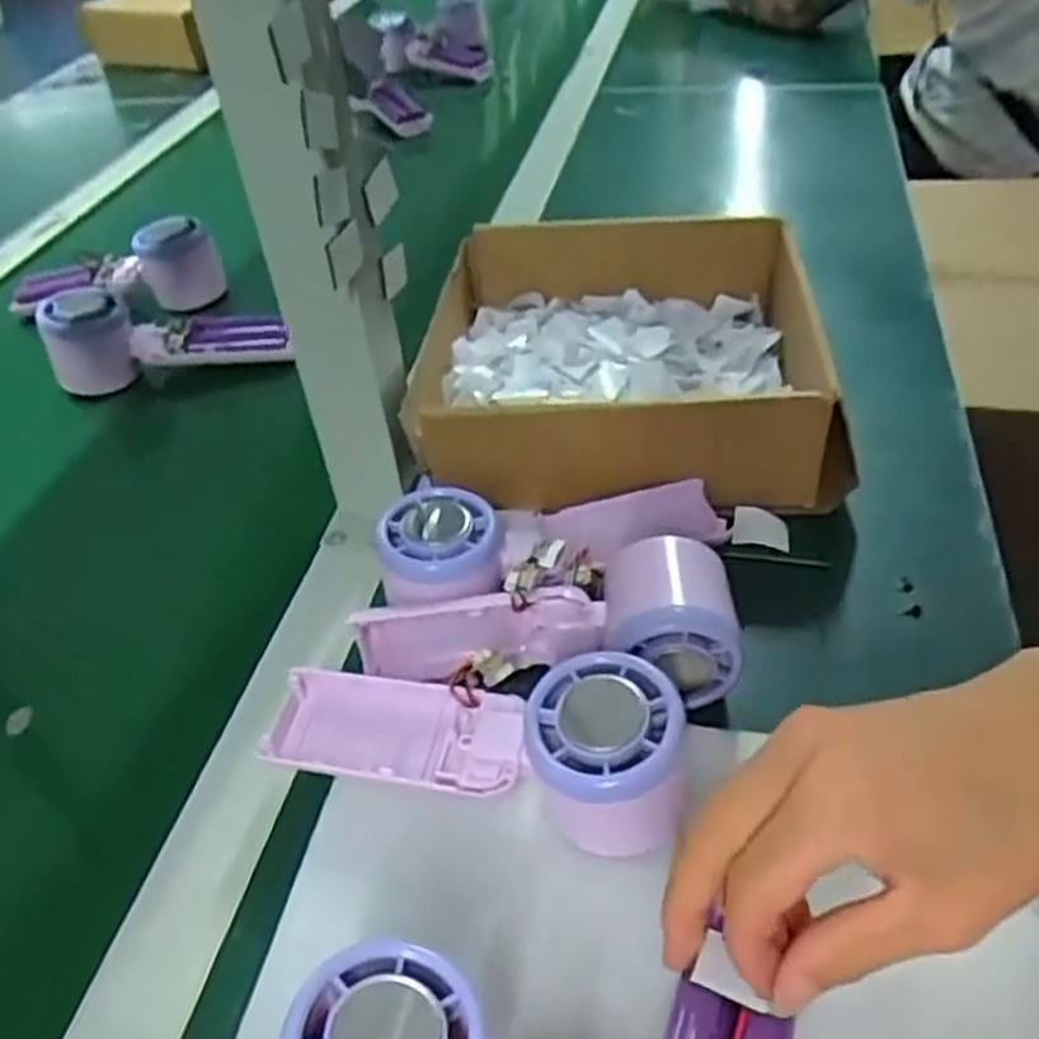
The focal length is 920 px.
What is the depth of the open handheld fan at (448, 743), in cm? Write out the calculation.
Opposite edges: (291, 670), (683, 784)
Real size: about 15.5 cm
Apparent size = sqrt((683 - 291)^2 + (784 - 670)^2) = 408 px
Distance from the camera = focal length * real size / apparent size = 920 * 15.5 / 408 = 35.0 cm
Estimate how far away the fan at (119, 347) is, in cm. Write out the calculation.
Opposite edges: (49, 363), (282, 319)
Real size: about 15.8 cm
Apparent size = sqrt((282 - 49)^2 + (363 - 319)^2) = 237 px
Distance from the camera = focal length * real size / apparent size = 920 * 15.8 / 237 = 61.3 cm
